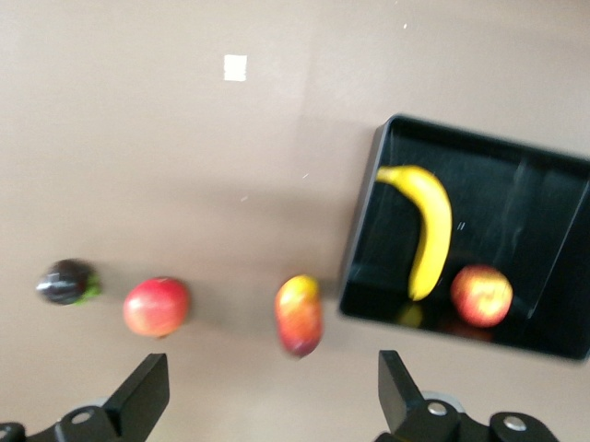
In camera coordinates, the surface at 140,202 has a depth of 49.3 cm.
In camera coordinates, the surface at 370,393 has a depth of 57.1 cm.
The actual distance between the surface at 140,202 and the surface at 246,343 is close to 26.1 cm.
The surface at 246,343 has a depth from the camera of 54.9 cm.
